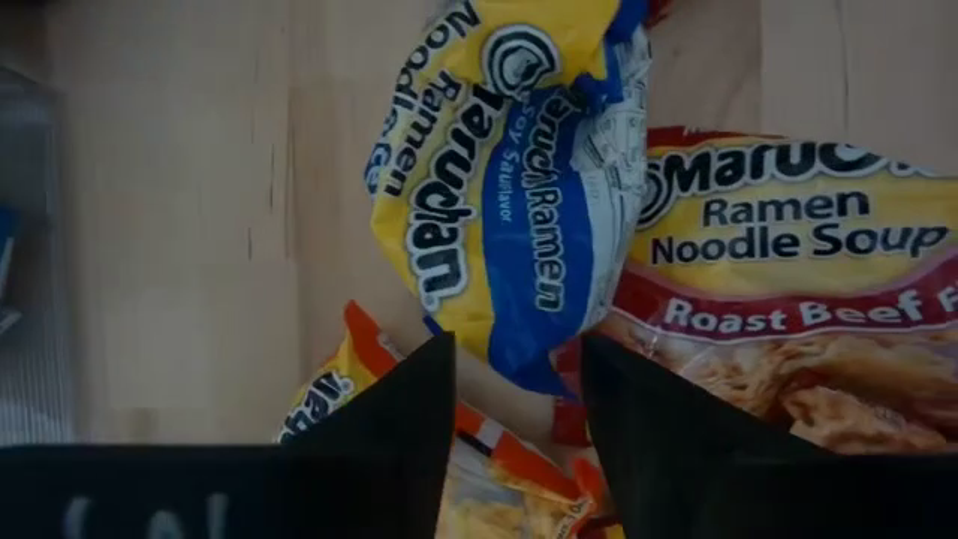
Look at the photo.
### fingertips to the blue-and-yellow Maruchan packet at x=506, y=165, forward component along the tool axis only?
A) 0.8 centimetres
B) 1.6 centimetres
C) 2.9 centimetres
C

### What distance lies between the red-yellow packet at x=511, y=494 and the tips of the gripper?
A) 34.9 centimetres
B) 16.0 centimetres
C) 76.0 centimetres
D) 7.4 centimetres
D

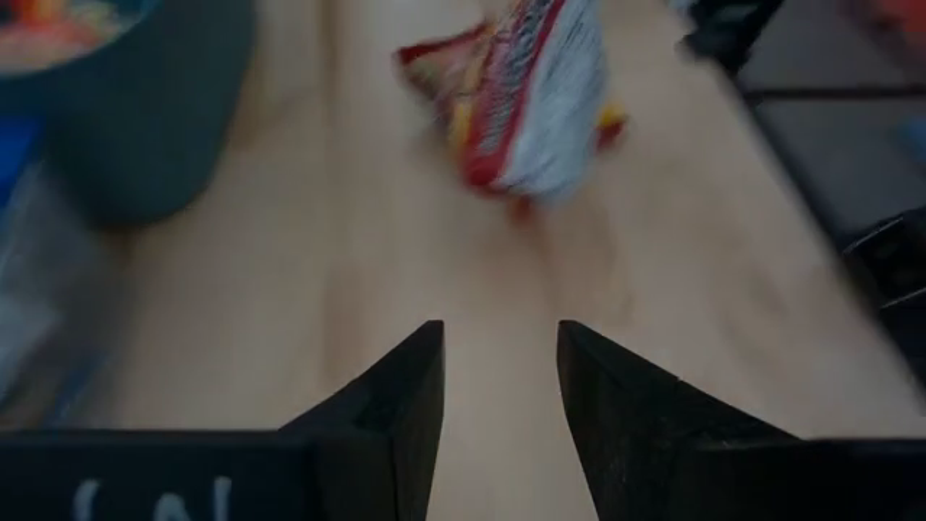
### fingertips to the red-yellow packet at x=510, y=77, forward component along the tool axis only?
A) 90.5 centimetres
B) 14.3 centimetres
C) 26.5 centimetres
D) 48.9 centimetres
B

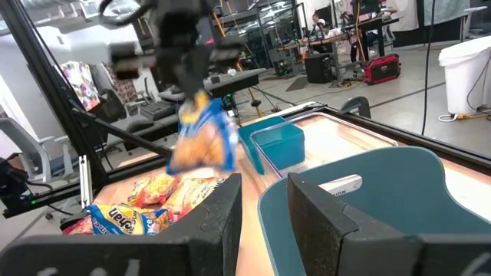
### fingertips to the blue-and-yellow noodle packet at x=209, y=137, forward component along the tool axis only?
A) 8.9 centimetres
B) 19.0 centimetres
B

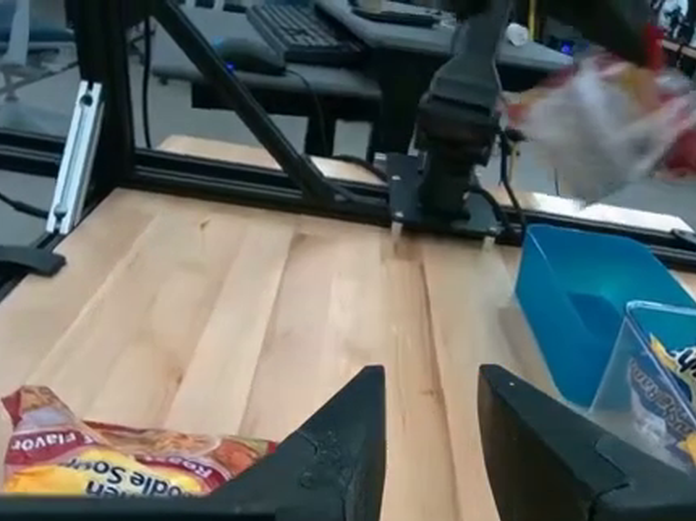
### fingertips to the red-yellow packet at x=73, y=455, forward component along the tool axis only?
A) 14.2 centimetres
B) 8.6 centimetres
B

